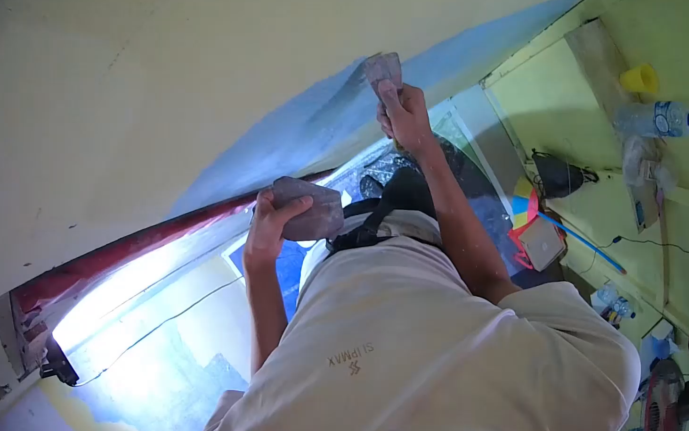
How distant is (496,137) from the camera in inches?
71.06

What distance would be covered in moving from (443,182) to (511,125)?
1.72m

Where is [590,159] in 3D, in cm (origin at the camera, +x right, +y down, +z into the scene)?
(105.8, -25.3, 89.5)

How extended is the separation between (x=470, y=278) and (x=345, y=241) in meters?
0.20

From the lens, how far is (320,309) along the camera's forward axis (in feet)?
0.99

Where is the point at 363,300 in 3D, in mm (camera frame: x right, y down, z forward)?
(19, 86, 284)

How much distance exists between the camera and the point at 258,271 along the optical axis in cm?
41.1

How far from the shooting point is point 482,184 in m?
1.92

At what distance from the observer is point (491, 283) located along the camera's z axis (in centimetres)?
38.0

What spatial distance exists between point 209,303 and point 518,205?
281.7 cm

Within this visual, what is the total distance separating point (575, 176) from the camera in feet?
3.50

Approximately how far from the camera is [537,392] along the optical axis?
0.449 ft

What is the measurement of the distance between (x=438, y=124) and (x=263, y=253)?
70.64 inches

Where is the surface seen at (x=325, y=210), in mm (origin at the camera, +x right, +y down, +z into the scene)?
(-28, -7, 417)

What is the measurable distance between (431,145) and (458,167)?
5.667 ft

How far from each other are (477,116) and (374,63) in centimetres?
181.5

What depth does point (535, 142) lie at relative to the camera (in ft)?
4.57

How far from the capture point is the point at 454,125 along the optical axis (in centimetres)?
187.0
